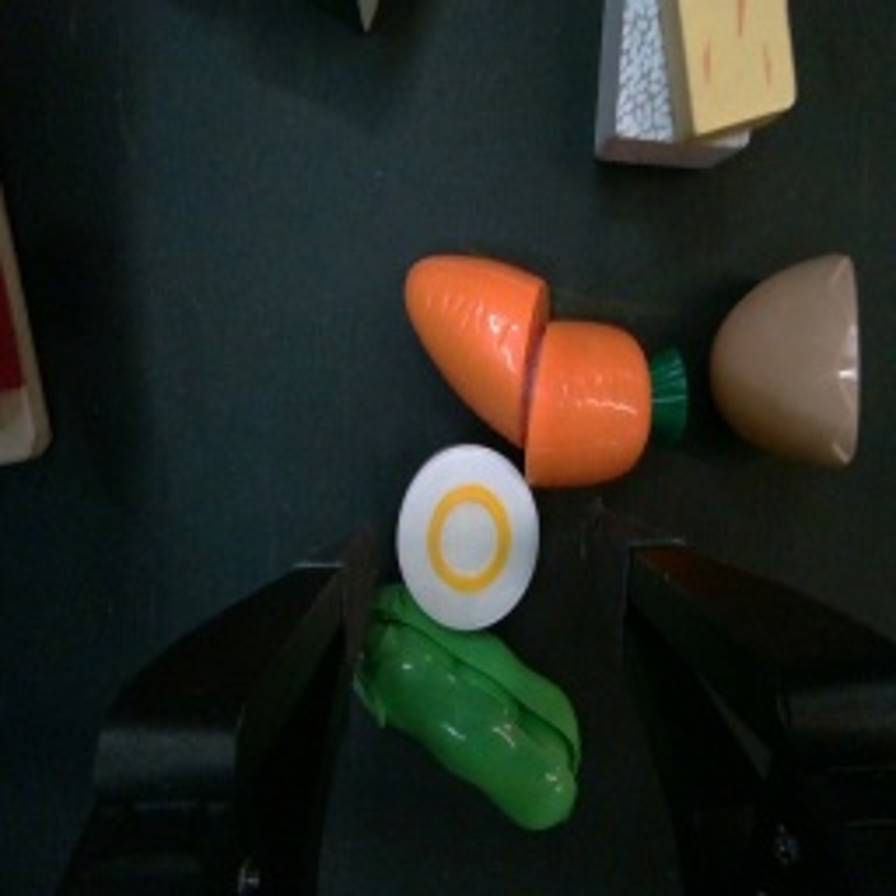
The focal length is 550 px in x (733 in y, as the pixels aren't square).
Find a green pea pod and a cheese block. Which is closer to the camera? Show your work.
Green pea pod: pixel (488, 715), depth: about 15.5 cm
Cheese block: pixel (729, 61), depth: about 13.2 cm
Comparison: 13.2 < 15.5
Closer to the camera: cheese block
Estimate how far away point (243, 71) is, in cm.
15.8
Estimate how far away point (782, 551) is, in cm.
18.3
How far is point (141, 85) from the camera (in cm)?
15.8
